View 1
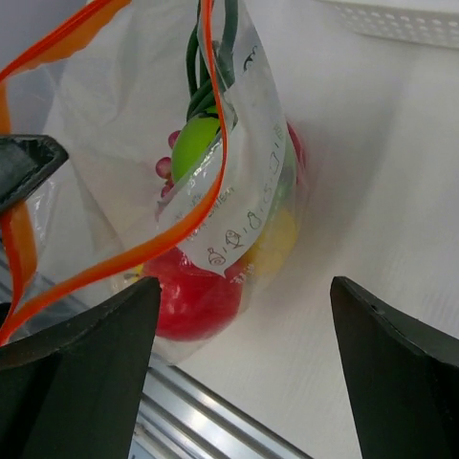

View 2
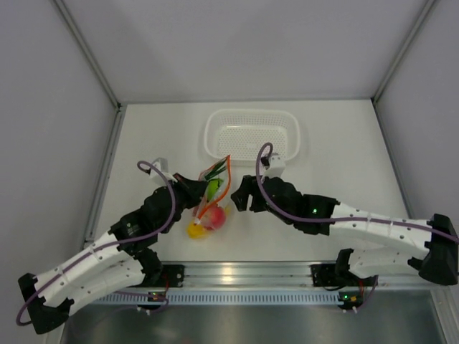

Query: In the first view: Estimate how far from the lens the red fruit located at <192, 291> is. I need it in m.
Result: It's 0.232 m away.
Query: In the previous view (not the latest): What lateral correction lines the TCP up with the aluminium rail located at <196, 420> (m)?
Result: 0.054 m to the left to line up with the aluminium rail located at <196, 420>.
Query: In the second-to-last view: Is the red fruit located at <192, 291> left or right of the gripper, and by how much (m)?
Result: Roughly 0.034 m to the left.
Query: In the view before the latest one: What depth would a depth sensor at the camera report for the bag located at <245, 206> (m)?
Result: Somewhere near 0.199 m.
